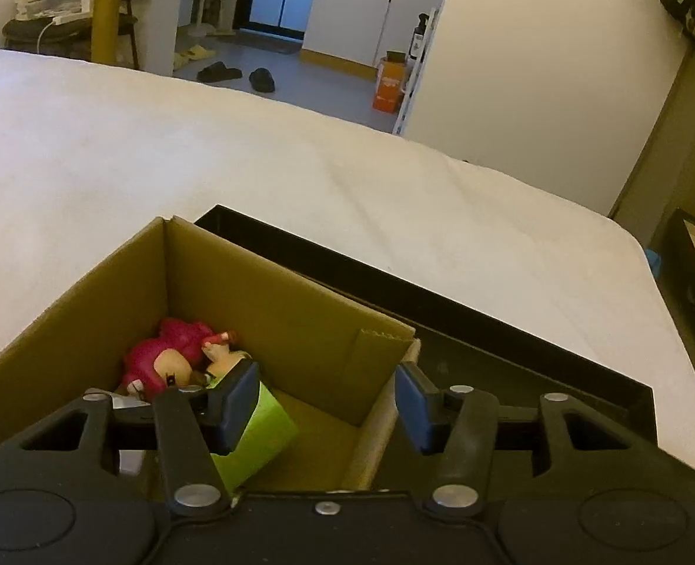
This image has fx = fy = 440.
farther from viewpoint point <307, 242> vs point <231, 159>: point <231, 159>
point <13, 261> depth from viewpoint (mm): 287
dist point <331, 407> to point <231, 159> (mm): 344
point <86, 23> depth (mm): 1085
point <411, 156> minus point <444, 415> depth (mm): 525
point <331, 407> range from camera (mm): 257
